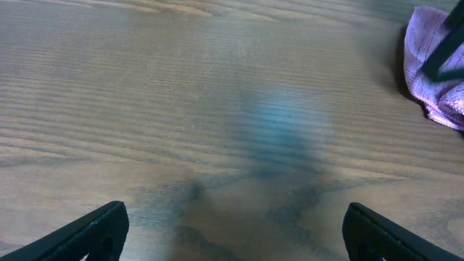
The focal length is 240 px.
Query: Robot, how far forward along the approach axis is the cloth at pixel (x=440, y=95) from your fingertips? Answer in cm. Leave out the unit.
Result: 14
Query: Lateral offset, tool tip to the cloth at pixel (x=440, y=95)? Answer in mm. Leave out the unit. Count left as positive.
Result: -194
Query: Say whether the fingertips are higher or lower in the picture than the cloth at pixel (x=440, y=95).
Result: lower
